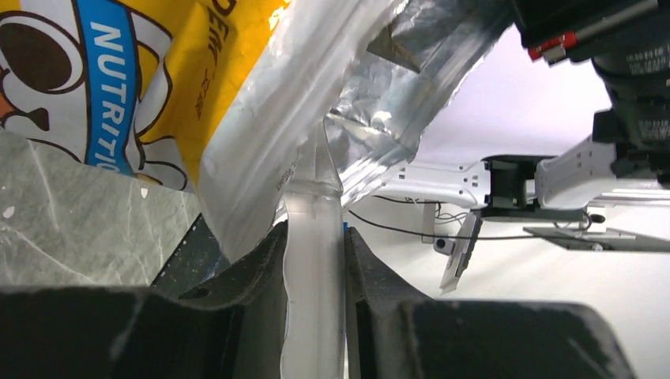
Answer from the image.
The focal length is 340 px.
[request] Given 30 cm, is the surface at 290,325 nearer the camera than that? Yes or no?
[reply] Yes.
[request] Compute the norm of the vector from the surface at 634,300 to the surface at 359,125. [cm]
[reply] Roughly 149.2 cm.
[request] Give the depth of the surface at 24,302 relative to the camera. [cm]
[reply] About 3.3 cm from the camera.
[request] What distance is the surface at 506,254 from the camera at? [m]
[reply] The surface at 506,254 sits about 1.169 m away.
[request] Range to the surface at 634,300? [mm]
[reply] 1171 mm from the camera.
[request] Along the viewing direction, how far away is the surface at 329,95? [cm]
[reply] 11.0 cm.
